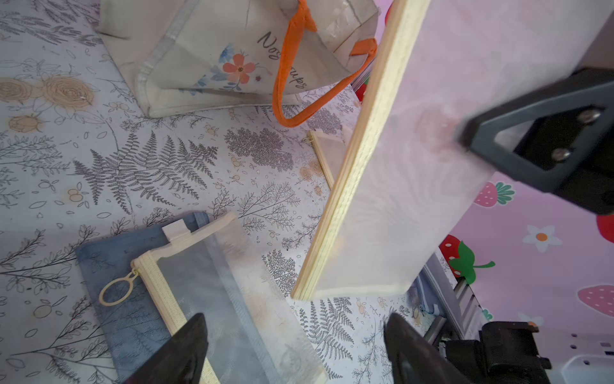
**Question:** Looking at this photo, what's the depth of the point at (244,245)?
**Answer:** roughly 289 millimeters

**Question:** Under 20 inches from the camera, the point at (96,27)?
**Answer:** yes

